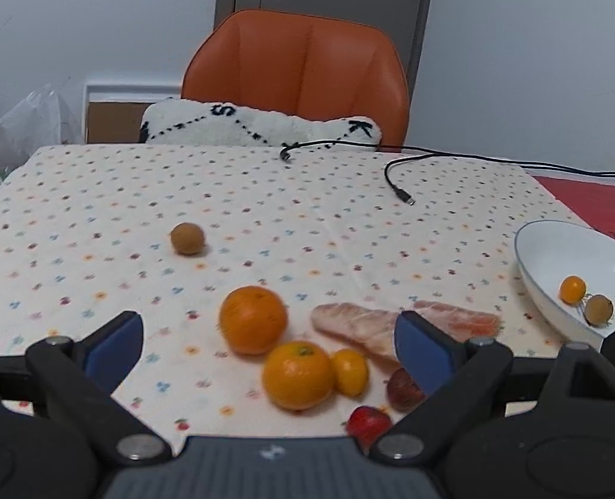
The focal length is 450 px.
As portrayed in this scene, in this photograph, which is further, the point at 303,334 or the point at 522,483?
the point at 303,334

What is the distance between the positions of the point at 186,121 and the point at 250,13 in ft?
1.02

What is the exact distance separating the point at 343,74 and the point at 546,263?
656 millimetres

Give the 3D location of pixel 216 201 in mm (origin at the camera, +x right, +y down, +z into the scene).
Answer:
(-88, -47, 423)

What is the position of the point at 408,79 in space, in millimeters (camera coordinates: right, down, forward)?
(454, -732, 1807)

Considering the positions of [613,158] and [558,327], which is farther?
[613,158]

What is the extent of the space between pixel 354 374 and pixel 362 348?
0.134 feet

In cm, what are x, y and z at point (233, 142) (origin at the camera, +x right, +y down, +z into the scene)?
(-13.9, -20.2, 81.6)

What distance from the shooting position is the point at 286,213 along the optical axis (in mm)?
425

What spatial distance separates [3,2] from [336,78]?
1.37m

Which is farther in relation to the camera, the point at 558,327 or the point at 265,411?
the point at 558,327

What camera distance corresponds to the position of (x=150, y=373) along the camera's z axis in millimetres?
238

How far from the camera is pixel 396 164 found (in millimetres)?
585

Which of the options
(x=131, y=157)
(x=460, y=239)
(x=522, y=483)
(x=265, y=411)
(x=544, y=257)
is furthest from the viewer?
(x=131, y=157)

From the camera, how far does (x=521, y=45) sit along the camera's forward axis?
3.894ft

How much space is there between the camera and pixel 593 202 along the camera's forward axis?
0.61 meters

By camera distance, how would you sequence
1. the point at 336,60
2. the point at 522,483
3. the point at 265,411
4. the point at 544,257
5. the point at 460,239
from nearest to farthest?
1. the point at 522,483
2. the point at 265,411
3. the point at 544,257
4. the point at 460,239
5. the point at 336,60

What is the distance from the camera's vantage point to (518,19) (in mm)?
1175

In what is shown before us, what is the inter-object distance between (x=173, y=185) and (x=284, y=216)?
0.12 meters

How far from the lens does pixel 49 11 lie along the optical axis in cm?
128.8

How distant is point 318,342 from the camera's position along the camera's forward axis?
285mm

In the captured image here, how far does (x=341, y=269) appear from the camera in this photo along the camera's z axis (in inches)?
14.19

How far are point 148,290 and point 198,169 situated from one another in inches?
8.47
